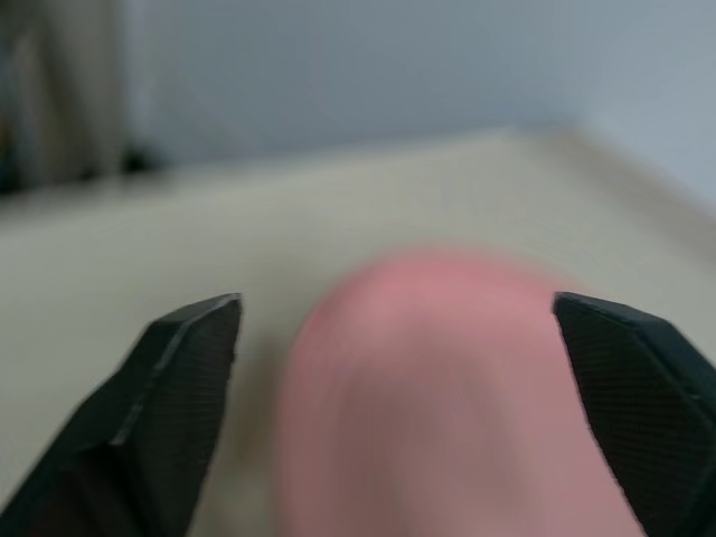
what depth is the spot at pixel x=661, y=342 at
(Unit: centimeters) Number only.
7.0
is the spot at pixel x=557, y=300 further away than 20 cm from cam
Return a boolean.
False
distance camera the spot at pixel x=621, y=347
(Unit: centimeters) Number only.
7.6
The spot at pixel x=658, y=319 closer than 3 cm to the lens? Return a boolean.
False
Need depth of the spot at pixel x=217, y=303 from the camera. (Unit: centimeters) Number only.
9.0
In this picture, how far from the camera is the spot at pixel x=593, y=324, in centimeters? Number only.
8.6
